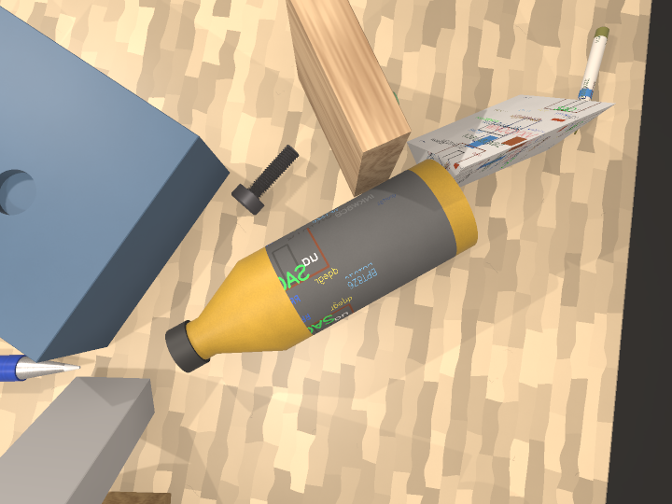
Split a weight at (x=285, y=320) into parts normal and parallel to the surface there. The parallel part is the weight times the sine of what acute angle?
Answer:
Approximately 29°
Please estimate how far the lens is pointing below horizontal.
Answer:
Approximately 84°
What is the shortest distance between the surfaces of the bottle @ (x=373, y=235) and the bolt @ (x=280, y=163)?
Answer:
Approximately 1.2 inches
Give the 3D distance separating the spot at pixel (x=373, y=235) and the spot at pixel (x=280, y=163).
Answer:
Approximately 3.8 inches
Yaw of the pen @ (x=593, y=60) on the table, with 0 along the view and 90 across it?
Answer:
Approximately 15°
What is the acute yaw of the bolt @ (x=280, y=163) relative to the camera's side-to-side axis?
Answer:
Approximately 49°
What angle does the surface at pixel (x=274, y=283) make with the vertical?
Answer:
Approximately 79°
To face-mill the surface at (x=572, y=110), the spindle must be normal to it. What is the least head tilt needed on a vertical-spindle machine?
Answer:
Approximately 59°
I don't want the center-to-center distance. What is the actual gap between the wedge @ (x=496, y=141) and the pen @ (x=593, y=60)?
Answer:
Approximately 0.8 inches
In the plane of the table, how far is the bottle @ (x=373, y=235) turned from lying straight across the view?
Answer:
Approximately 29°
